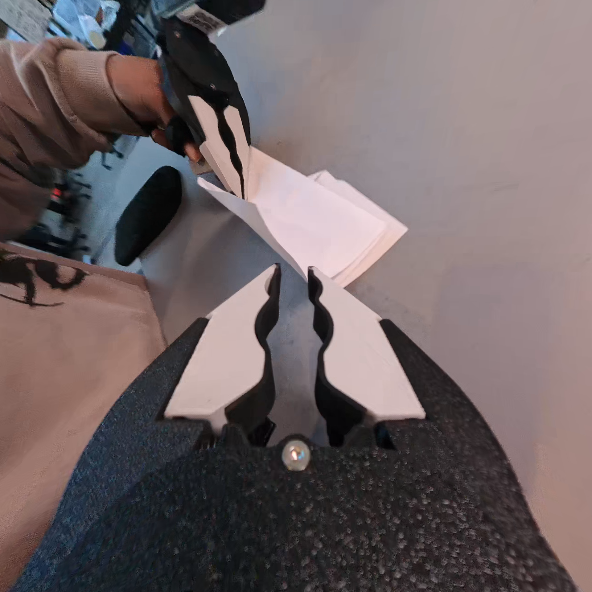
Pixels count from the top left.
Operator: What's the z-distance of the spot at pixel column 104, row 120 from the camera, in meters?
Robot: 0.279 meters
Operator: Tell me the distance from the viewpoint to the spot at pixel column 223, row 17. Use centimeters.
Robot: 22.2 centimeters
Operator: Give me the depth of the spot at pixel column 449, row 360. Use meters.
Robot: 0.138 meters
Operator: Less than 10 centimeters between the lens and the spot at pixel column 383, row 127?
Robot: no
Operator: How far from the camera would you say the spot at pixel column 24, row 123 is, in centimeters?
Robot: 28.0 centimeters
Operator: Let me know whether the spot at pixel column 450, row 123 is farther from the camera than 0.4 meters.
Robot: no
